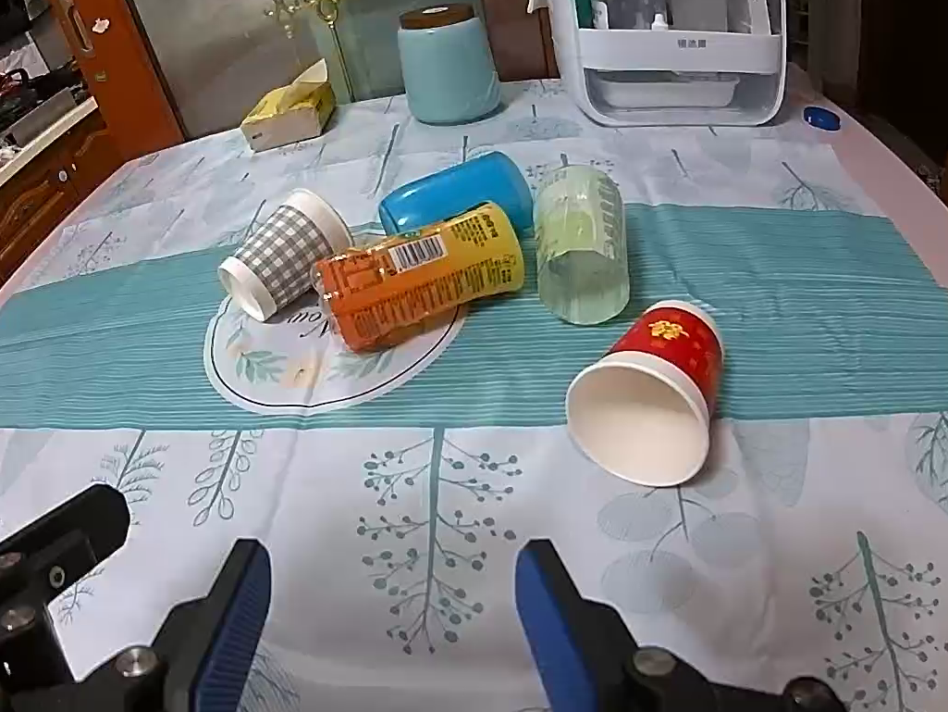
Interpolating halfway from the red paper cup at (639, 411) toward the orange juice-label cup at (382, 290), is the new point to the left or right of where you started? Left.
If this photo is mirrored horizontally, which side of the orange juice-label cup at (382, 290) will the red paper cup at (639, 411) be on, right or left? Left.
